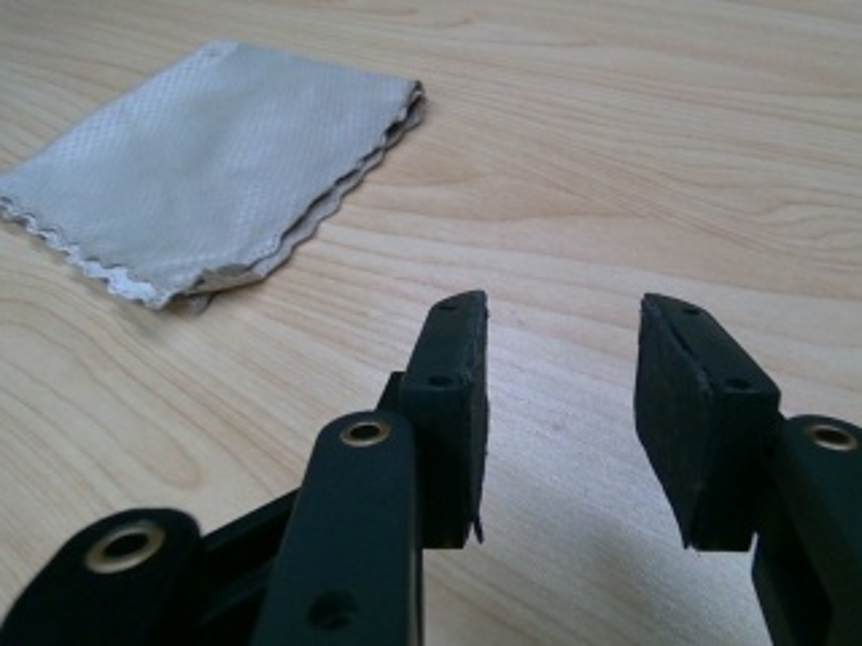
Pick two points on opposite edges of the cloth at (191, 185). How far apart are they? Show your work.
Actual size ≈ 13.3 cm
Edge pixels: (68, 259), (381, 74)
Size in pixels = sqrt((381 - 68)^2 + (259 - 74)^2) = 364 px
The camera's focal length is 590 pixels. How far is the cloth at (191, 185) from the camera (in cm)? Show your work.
Depth = focal length * actual size / size in pixels = 590 * 13.3 / 364 = 21.6 cm
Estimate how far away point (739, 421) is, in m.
0.07
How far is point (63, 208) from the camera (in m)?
0.21
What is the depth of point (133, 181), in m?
0.22
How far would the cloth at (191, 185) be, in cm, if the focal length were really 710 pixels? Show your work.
Depth = focal length * actual size / size in pixels = 710 * 13.3 / 364 = 25.9 cm
